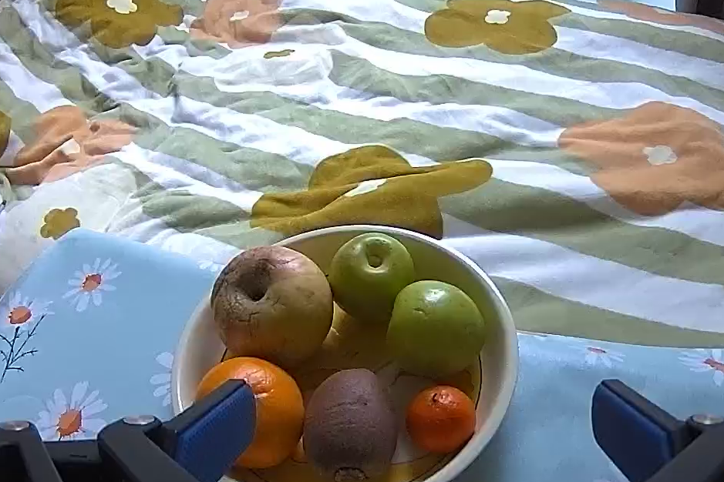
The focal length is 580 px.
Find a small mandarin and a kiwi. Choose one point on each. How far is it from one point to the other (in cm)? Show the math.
Small mandarin: at (440, 416), depth ≈ 28.1 cm
Kiwi: at (350, 420), depth ≈ 27.4 cm
Gap across the image ≈ 4.5 cm
Depth gap = 28.1 - 27.4 = 0.7 cm
Total distance = √(gap across the image² + depth gap²) = √(4.5² + 0.7²) = 4.6 cm
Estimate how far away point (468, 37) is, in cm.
100.4
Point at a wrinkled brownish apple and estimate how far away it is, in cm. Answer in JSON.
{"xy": [273, 306], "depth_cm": 30.2}
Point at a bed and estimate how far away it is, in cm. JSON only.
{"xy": [568, 85], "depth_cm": 88.5}
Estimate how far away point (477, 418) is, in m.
0.30
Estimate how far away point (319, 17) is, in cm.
109.8
